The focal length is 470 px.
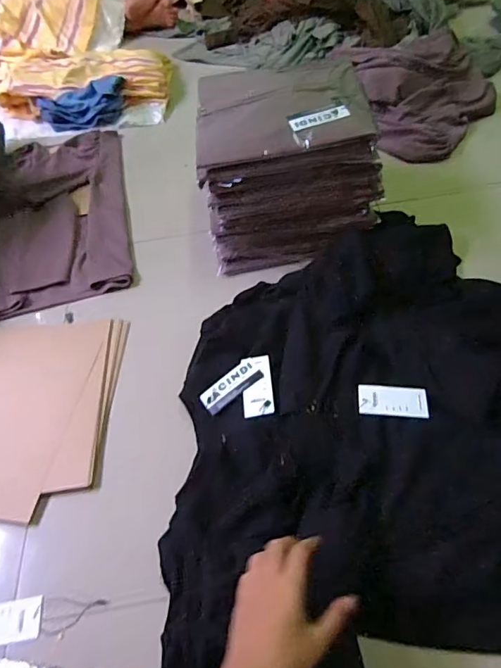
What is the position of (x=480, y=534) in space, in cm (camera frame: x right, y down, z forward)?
(26.6, 22.8, 55.8)

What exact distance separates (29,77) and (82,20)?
0.378m

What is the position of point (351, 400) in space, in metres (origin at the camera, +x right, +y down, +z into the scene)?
(0.138, 0.087, 0.644)

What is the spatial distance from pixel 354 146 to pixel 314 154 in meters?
0.061

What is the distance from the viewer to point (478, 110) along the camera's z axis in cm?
101.2

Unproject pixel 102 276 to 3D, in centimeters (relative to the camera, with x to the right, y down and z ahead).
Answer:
(-26.6, -10.6, 86.0)

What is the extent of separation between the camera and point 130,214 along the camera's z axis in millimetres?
951

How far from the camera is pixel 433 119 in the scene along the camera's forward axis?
1.008m

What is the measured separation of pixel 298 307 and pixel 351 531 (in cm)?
30.6

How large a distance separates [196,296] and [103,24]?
3.658ft

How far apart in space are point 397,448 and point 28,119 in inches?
46.76

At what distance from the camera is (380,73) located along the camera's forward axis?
0.975 m

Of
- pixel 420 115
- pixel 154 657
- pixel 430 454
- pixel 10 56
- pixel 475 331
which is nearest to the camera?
pixel 154 657

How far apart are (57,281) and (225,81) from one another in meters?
0.467

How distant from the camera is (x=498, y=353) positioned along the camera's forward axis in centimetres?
64.8

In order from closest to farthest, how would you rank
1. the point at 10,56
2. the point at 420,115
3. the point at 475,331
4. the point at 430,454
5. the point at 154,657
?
the point at 154,657 → the point at 430,454 → the point at 475,331 → the point at 420,115 → the point at 10,56

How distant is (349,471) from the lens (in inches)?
23.36

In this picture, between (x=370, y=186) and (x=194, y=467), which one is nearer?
(x=194, y=467)

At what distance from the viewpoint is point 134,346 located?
0.773 m

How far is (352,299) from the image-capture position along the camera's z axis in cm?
70.8

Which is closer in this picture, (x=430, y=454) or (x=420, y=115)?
(x=430, y=454)

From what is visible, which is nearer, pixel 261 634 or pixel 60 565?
pixel 261 634

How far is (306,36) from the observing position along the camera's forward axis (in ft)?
3.937
